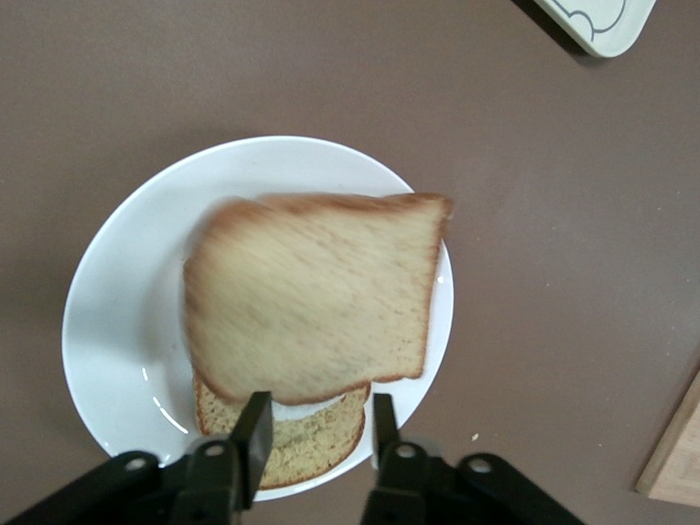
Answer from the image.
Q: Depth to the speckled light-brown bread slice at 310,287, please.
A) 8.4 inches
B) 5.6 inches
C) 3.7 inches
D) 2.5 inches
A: A)
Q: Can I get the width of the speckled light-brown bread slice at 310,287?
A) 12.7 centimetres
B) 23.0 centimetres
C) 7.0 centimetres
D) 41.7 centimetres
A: A)
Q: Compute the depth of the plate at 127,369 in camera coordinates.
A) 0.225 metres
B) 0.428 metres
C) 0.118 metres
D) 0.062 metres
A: A)
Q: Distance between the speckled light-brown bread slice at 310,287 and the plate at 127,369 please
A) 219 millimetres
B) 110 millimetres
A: B)
